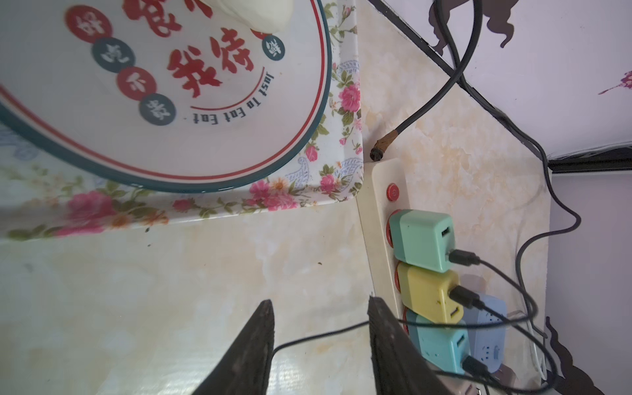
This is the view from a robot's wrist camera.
To make the centring error on the flowered tray at (56, 200) worse, should the camera be rotated right or left? Answer: right
Laying a cloth over one half of the frame, left or right, which half leaves the part of the flowered plate at (174, 100) covered? Answer: left
